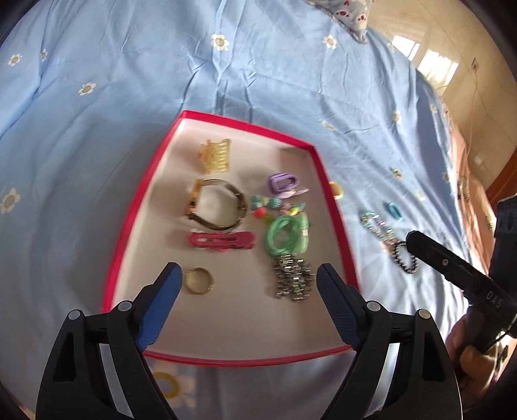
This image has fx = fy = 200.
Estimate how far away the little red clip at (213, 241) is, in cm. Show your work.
Real span: about 5.8 cm
Edges: (188, 242), (255, 240)
Span in pixels = sqrt((255 - 188)^2 + (242 - 240)^2) = 67 px
Distance from the camera = focal length * real span / span in pixels = 200 * 5.8 / 67 = 17.3 cm
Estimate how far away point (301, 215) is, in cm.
20.4
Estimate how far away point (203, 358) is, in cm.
11.6
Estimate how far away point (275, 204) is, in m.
0.219
